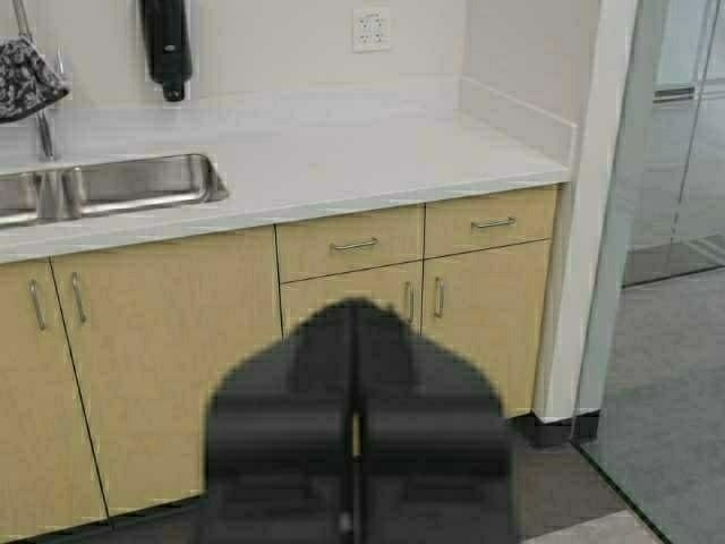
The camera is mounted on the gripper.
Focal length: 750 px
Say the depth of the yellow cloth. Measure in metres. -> Not in the image.
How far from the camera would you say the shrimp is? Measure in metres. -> Shrimp not found.
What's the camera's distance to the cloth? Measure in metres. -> 1.61
